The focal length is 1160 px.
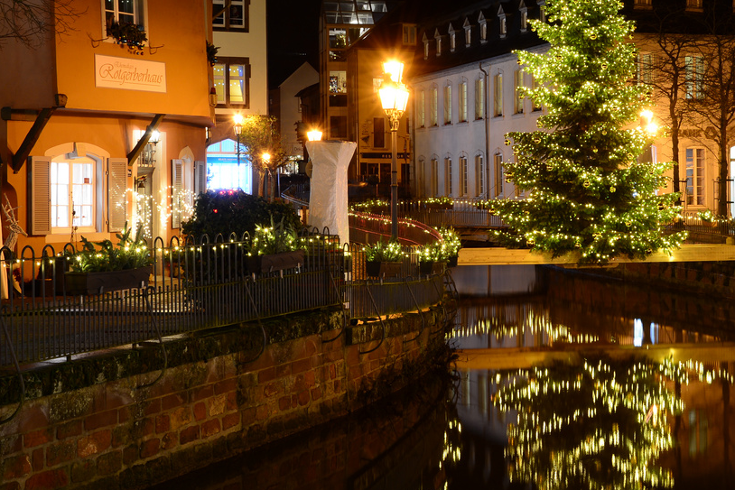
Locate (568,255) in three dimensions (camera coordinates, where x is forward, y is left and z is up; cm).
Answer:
(2705, -472, -26)

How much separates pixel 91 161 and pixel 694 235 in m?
15.4

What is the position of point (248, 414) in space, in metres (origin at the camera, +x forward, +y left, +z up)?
(15.17, 1.48, -2.14)

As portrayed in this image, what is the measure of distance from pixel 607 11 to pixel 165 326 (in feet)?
52.9

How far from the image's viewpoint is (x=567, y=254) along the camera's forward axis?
1062 inches

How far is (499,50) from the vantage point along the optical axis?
164 ft

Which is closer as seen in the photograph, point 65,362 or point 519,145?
point 65,362

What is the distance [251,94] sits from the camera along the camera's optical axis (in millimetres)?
37182

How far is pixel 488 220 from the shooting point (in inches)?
1485

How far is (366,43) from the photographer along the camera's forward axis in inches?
2684

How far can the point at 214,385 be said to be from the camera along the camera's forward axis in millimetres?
14496

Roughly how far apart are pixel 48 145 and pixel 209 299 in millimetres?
7580

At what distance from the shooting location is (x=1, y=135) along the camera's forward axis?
68.7ft

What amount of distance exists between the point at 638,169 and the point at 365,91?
42802mm

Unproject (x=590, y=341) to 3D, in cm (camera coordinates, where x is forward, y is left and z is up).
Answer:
(2679, -517, -226)

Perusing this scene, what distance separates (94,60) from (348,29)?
52.8 metres

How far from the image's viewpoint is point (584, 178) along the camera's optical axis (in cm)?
2645

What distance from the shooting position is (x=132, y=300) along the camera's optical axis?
14.3 m

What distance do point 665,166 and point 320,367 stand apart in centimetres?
1397

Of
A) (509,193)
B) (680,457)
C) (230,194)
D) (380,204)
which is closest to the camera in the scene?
(680,457)

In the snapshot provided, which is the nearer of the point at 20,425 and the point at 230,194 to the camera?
the point at 20,425

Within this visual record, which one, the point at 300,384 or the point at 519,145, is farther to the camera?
the point at 519,145

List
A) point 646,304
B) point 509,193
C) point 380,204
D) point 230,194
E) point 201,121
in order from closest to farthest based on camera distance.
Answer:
point 230,194 < point 201,121 < point 646,304 < point 380,204 < point 509,193
